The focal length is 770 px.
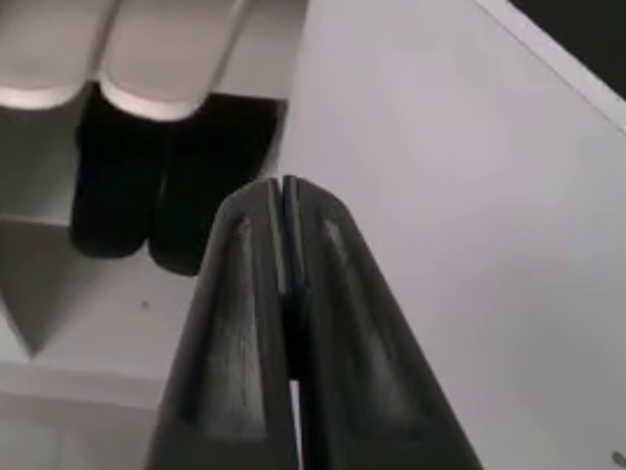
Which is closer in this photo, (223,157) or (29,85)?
(29,85)

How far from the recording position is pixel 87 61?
20.36 inches

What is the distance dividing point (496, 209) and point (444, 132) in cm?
4.2

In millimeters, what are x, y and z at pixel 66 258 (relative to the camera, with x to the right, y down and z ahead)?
(-315, 30, 948)

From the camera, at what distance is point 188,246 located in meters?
0.72

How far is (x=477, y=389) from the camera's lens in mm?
466

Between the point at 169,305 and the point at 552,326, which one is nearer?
the point at 552,326

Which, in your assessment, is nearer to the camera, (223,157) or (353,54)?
(353,54)

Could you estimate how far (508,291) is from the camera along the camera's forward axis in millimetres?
388

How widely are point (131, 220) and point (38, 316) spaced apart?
0.28m

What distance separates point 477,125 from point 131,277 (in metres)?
0.70

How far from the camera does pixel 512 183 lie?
0.34m

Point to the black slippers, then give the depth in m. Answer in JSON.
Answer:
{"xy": [150, 178], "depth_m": 0.740}

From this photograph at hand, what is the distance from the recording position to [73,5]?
20.88 inches

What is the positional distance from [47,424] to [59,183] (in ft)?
1.43

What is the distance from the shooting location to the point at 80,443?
1.01m

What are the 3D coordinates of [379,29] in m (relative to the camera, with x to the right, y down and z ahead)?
(0.029, -0.093, 0.355)

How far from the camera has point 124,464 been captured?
1.01m
